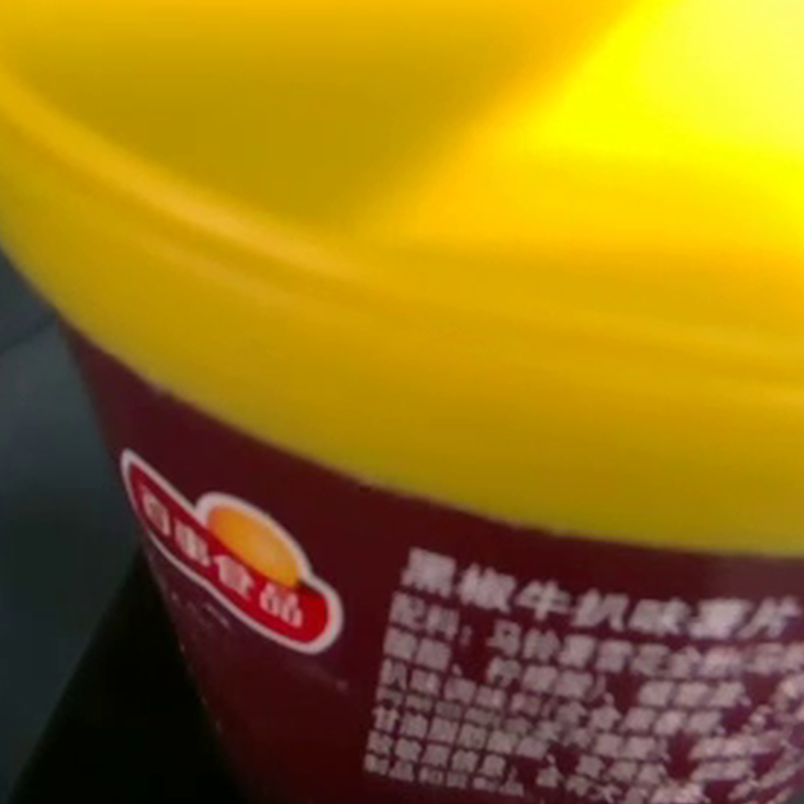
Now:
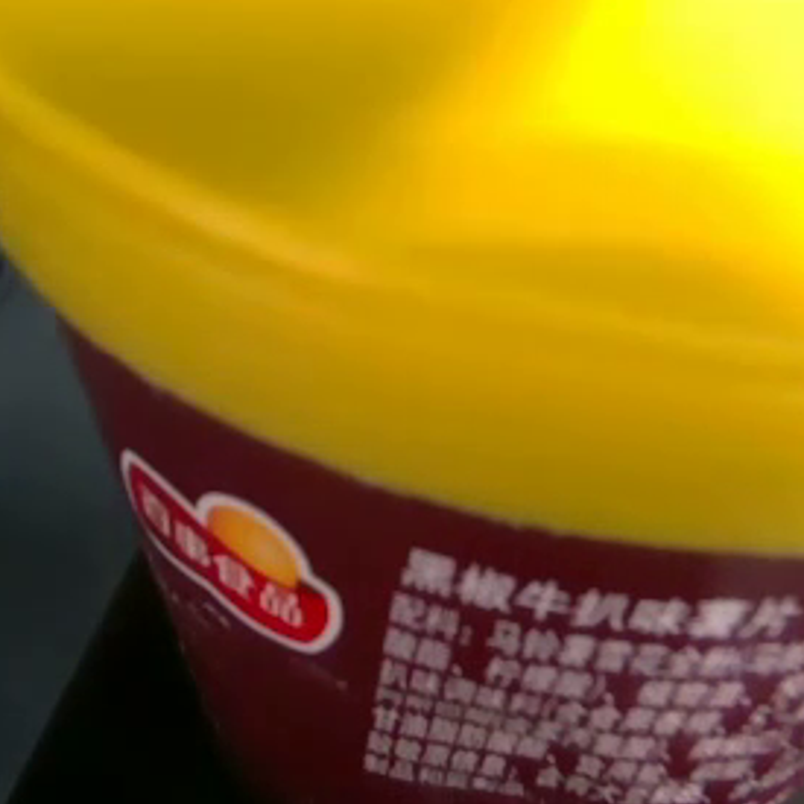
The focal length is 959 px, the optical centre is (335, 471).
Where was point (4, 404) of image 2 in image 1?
[32, 431]
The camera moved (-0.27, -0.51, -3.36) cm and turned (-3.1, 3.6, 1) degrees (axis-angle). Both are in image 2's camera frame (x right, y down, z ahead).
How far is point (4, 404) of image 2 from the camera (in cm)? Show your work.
Match in image 1: (32, 431)
Lens distortion: small
Without the rotation = (32, 431) rotated by (3.1, -3.6, -1) degrees = (-38, 383)
Disparity in x = -38 - 4 = -42 px
Pixels from centre = -38 - 335 = -373 px
Depth = (focal length × move right - pixels from centre × move ahead) / disparity = (959 × (-0.27) - (-373) × (-3.36)) / (-42) = (-258.93 - 1253.28) / (-42) = -1512.21 / (-42) = 36.0 cm
